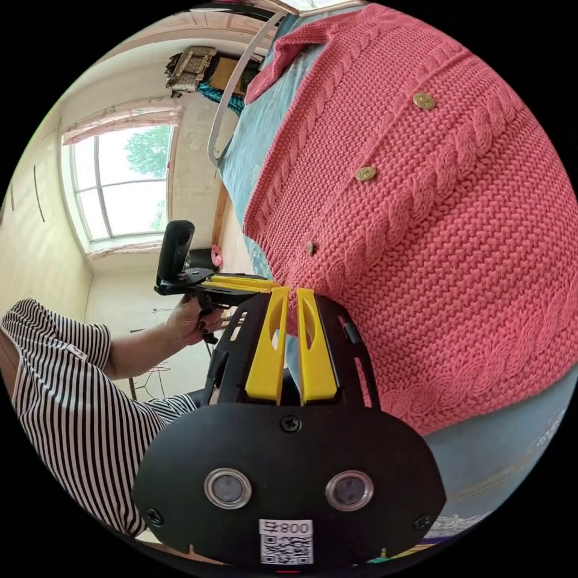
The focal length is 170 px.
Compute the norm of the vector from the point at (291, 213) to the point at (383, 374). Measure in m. About 0.193 meters
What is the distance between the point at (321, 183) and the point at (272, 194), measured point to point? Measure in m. About 0.086 meters
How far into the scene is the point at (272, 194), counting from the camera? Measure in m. About 0.207 meters
